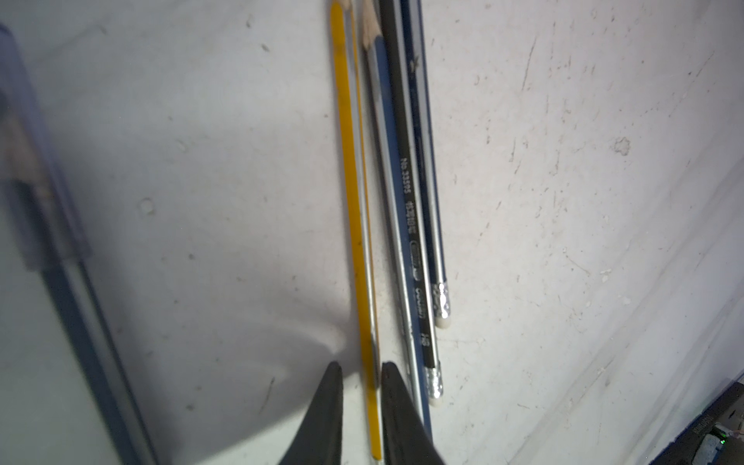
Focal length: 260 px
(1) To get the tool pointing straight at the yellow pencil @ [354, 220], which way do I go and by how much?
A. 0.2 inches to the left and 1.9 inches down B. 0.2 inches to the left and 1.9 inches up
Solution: B
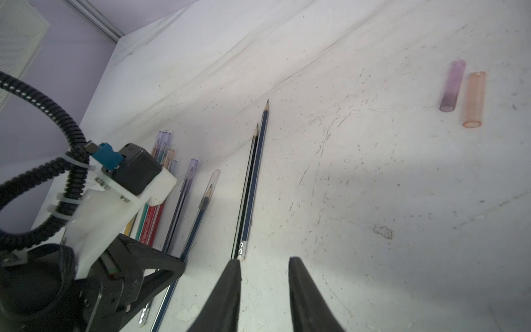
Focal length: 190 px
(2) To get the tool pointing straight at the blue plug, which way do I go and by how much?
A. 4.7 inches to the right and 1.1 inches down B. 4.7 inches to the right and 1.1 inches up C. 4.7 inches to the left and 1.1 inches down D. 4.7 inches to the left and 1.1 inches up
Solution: D
